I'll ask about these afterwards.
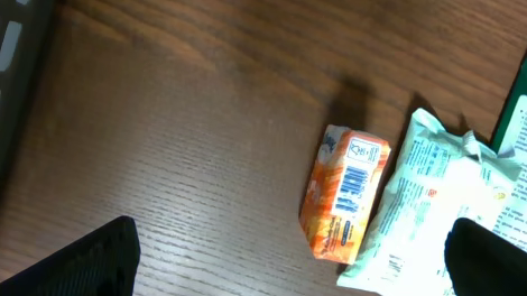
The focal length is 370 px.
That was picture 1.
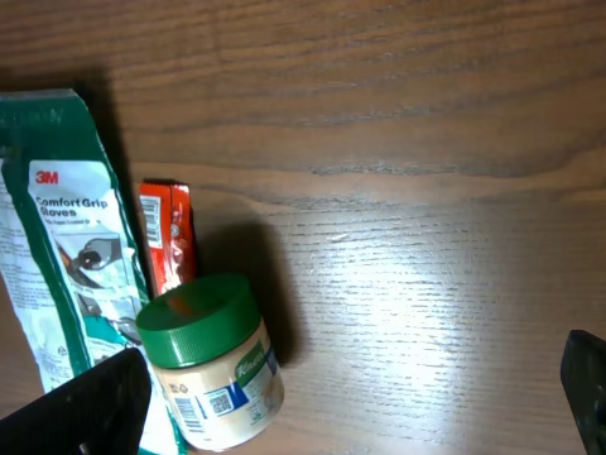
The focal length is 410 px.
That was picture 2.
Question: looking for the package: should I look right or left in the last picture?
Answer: left

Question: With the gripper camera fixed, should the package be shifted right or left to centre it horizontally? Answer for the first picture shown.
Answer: left

